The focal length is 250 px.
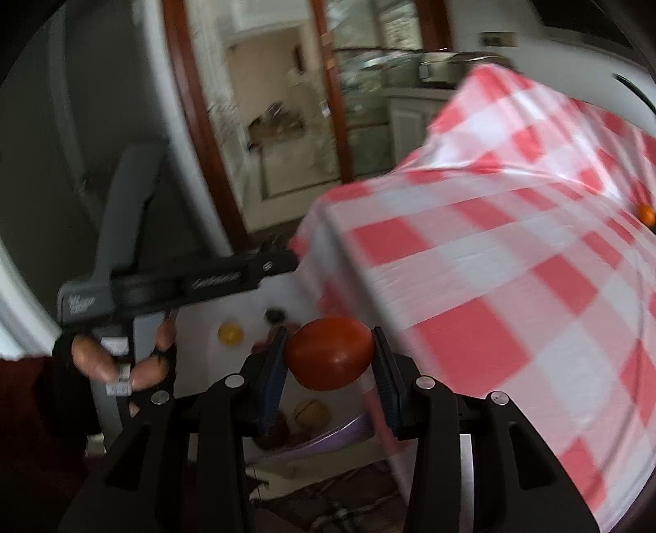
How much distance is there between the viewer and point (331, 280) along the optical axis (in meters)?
0.234

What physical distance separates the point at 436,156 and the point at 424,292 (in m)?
0.229

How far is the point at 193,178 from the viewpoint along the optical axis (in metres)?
1.111

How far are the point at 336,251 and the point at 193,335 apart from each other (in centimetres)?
32.0

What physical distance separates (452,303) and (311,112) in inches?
96.63

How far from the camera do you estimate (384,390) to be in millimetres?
81

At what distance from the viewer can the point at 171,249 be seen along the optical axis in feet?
4.229

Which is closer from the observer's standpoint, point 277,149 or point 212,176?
point 212,176

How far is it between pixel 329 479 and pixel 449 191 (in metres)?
0.350

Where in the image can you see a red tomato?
[330,353]

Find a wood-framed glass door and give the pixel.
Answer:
(333,94)

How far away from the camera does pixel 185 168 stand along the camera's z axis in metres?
1.056

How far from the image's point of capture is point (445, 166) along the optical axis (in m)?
0.293

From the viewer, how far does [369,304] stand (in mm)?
171

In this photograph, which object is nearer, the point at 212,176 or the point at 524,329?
the point at 524,329

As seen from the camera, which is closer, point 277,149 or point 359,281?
point 359,281

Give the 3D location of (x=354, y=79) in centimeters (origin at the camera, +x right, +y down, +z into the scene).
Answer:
(14.0, -108.7, 111.5)

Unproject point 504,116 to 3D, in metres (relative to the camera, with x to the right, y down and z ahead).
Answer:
(0.266, -0.236, 0.257)

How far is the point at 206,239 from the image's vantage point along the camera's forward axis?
132.1cm
